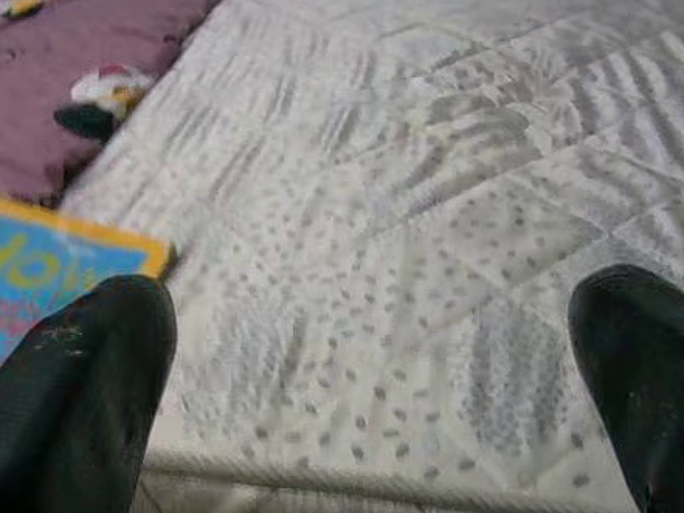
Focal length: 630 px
1. Which of the point at x=124, y=329 and the point at x=247, y=281 is at the greater distance from the camera?
point at x=247, y=281
2. Range to the point at x=59, y=104 in centimetres?
58.7
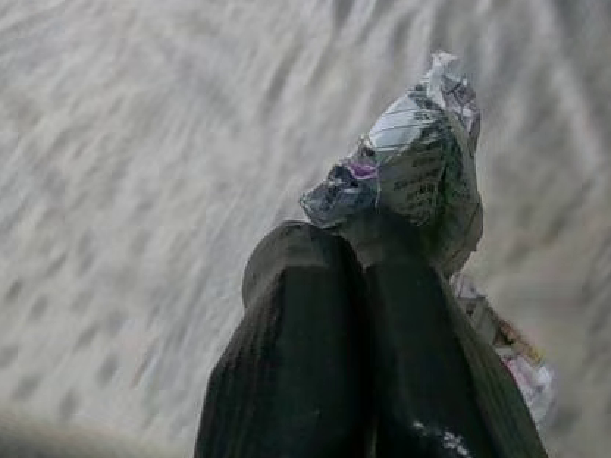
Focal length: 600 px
3. Which of the point at x=410, y=319 and the point at x=401, y=191 is at the greater distance from the camera?
point at x=401, y=191
4. Range to the point at x=451, y=215 in centimetres?
10.3
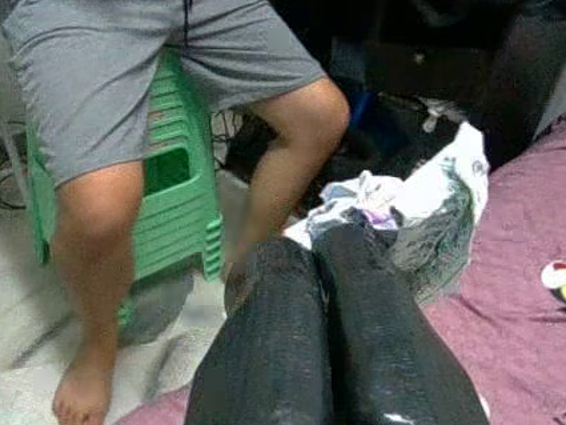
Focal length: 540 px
5. Which of the point at x=508, y=325 and the point at x=117, y=121 is at the greater distance from the camera?
point at x=117, y=121
6. Range to the point at x=284, y=336 in centimetres?
6.4
